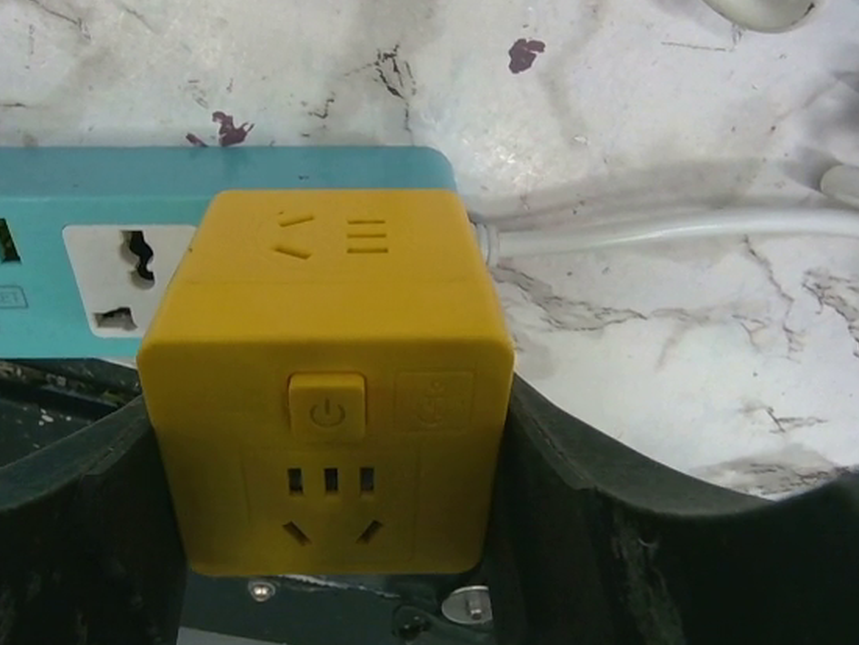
What's the actual width across the yellow cube adapter, in cm?

6 cm

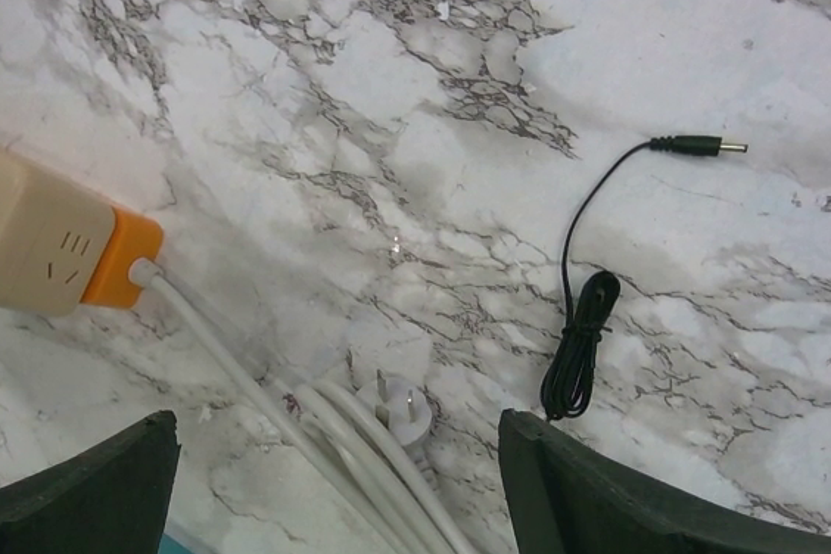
What's the actual width across the white plug at <400, 405>, in cm?

2 cm

